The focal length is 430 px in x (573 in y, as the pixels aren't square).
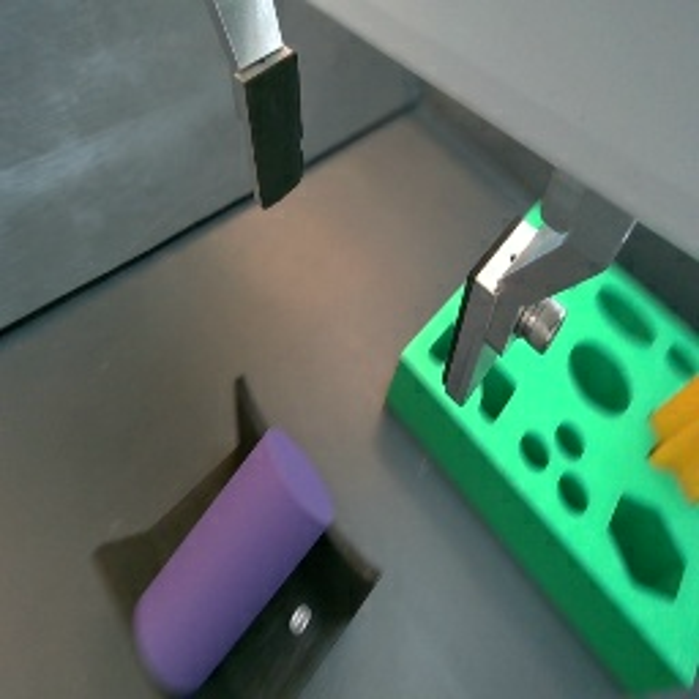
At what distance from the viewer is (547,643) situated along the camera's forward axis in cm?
29.2

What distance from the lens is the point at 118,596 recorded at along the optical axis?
9.04 inches

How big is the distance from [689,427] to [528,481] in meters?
0.114

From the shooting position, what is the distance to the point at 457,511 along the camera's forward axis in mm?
324

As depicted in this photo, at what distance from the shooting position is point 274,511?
20.3 cm

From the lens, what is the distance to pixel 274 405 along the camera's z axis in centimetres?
33.9

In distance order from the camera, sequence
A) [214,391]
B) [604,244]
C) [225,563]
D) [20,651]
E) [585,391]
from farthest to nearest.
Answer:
[585,391] → [214,391] → [20,651] → [225,563] → [604,244]

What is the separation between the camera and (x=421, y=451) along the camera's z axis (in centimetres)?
34.3

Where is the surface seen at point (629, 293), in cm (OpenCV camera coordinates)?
(27.1, -3.9, 39.7)

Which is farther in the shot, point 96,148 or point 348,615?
point 96,148

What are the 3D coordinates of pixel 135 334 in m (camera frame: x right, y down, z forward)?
(-0.168, -0.009, 0.345)

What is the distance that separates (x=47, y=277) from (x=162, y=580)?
0.740 ft

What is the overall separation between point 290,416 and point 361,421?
57 mm

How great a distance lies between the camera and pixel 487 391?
34.8 cm

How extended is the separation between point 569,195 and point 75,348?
13.90 inches

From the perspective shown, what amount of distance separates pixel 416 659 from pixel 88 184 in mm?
369

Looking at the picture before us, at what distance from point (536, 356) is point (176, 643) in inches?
11.48

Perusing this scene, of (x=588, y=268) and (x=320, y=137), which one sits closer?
(x=588, y=268)

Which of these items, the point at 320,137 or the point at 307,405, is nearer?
the point at 307,405

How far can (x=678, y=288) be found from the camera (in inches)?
17.54

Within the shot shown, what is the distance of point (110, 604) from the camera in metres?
0.259

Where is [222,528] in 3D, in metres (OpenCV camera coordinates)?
(-0.059, 0.066, 0.210)

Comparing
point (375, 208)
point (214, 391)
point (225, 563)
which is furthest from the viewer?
point (375, 208)
